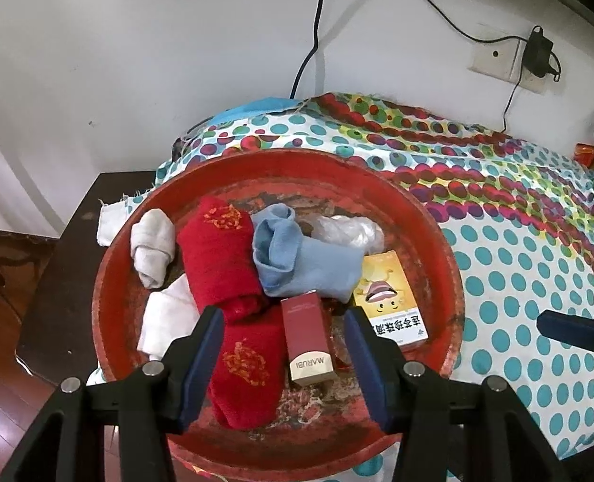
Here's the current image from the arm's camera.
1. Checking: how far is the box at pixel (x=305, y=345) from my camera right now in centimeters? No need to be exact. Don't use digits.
Nineteen centimetres
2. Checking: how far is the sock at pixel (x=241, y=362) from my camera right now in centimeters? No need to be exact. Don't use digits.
Eighteen centimetres
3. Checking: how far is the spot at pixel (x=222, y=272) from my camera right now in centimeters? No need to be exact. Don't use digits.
Twenty centimetres
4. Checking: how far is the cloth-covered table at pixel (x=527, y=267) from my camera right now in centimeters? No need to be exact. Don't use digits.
Twenty-seven centimetres
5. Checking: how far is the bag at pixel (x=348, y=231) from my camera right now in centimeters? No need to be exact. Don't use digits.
Twenty-six centimetres
